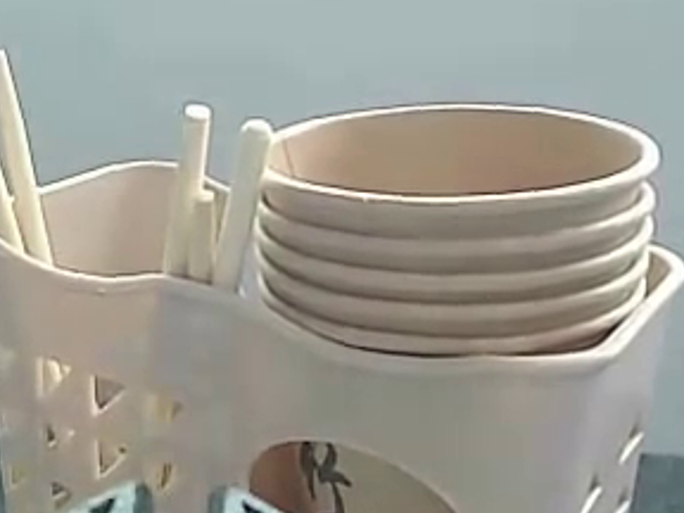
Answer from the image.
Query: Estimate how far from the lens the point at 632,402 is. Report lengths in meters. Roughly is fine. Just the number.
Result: 0.21
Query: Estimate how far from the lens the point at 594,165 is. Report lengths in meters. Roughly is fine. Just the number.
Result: 0.22
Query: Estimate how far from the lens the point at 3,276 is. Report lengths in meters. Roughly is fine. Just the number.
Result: 0.23
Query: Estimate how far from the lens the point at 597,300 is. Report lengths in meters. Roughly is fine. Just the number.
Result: 0.19
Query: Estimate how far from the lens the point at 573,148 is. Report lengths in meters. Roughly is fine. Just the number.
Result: 0.22
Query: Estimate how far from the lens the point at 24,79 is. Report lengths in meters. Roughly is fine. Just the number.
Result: 0.47
